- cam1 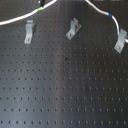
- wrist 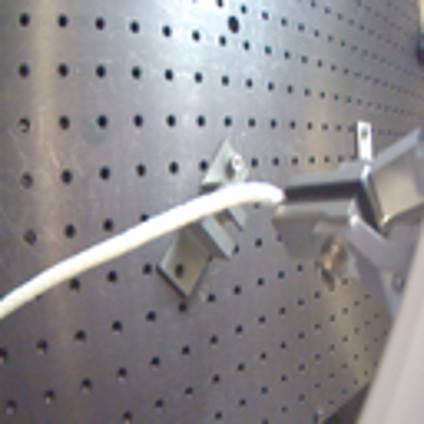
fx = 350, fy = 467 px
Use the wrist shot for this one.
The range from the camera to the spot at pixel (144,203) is twenty-three centimetres.
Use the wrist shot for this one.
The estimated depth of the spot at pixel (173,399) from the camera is twenty-four centimetres.
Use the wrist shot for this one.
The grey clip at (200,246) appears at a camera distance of twenty-five centimetres.
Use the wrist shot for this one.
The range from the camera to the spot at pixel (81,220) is twenty centimetres.
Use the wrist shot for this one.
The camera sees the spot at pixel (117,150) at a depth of twenty-two centimetres.
